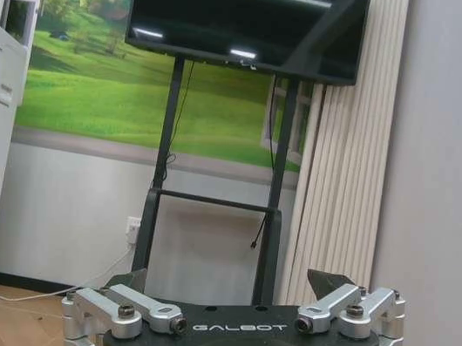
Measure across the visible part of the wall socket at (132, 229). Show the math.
Physical span ≈ 12.9 cm
Edges: (130, 244), (134, 217)
Span in the image = √((134 - 130)² + (244 - 217)²) = 27 px
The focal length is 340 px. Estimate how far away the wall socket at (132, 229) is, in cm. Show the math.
Distance = focal length × physical span / span in the image = 340 × 12.9 / 27 = 162.4 cm
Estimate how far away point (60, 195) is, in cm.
161.4
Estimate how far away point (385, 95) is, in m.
1.443
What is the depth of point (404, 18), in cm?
144.3
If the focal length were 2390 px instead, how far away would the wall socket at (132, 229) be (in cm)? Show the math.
Distance = focal length × physical span / span in the image = 2390 × 12.9 / 27 = 1141.9 cm
